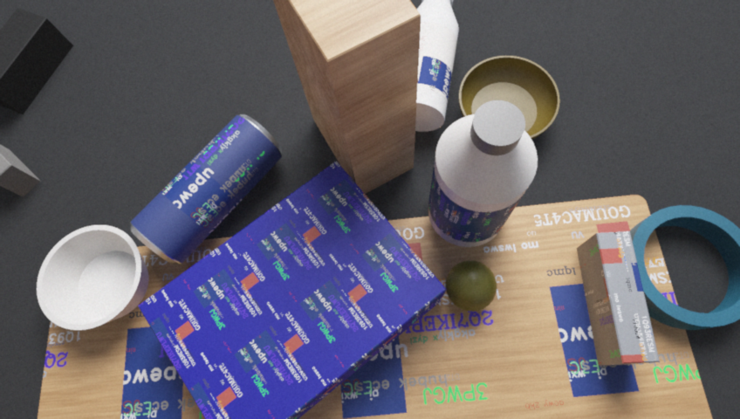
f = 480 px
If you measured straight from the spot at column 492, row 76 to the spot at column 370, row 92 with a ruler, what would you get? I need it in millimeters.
204 mm
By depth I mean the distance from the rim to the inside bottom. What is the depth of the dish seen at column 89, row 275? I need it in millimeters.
30 mm
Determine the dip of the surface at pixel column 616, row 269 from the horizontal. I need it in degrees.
0°
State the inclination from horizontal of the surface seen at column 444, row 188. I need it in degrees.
89°
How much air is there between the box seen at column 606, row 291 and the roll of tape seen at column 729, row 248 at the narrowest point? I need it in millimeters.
6 mm
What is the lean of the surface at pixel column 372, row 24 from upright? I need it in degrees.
90°
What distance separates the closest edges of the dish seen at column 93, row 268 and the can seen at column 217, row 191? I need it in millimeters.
5 mm
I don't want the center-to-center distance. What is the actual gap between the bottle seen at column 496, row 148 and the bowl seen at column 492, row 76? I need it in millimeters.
26 mm
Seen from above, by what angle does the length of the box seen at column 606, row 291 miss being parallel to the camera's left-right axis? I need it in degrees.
88°
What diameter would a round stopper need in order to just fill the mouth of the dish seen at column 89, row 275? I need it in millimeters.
77 mm
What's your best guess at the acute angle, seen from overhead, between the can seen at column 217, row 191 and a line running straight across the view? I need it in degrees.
51°
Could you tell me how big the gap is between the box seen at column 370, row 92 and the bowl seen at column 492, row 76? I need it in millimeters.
57 mm
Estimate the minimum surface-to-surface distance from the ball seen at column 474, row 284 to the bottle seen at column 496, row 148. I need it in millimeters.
17 mm
